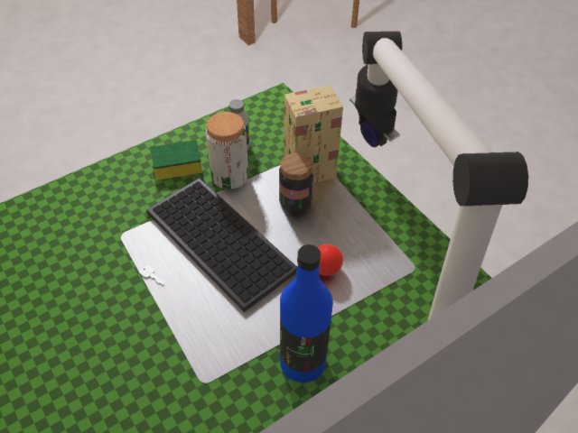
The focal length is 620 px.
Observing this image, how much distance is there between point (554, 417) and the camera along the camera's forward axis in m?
1.745

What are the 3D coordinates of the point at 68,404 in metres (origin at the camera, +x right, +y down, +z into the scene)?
(-0.347, 0.296, 0.978)

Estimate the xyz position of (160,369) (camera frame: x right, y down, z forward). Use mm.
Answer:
(-210, 250, 1018)

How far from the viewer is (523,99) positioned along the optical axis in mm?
2621

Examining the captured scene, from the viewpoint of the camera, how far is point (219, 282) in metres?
1.109

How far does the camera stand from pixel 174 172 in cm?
127.9

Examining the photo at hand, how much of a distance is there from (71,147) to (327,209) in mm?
1514

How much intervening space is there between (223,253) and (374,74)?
420mm

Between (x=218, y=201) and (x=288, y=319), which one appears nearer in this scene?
(x=288, y=319)

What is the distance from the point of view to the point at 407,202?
125.3cm

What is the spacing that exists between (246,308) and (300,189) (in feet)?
0.820

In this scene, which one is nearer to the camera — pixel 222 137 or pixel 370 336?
pixel 370 336

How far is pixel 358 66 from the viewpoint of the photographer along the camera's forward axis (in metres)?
2.756

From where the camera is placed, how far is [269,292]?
3.630ft

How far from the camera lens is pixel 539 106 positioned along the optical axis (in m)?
2.592

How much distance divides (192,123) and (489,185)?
0.922m

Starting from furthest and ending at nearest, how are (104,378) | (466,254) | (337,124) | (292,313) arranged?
(337,124) > (104,378) > (292,313) > (466,254)
